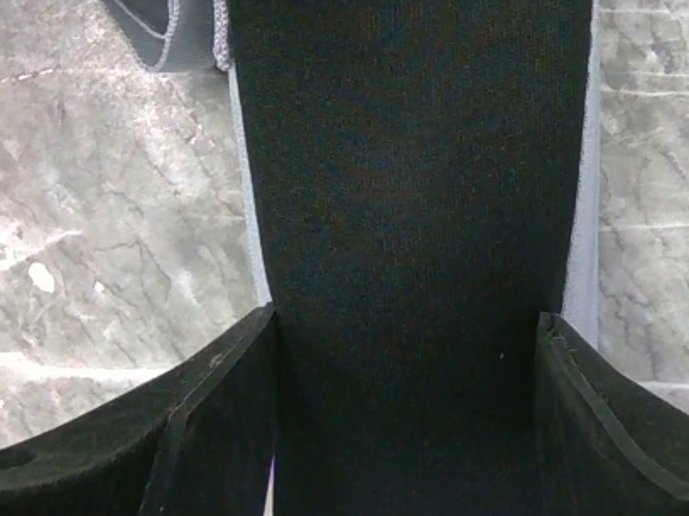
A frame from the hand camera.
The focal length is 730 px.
Input: Is the distance from the camera to the spot at (612, 96) smaller than the distance from the camera to the spot at (583, 478)? True or false?
Output: False
Input: Is the distance from the camera to the spot at (399, 93) smaller than the distance from the camera to the spot at (144, 245)? True or false?
Output: True
Input: Is the distance from the camera to the spot at (181, 221) smaller than the distance from the camera to the spot at (456, 44)? True or false?
Output: False
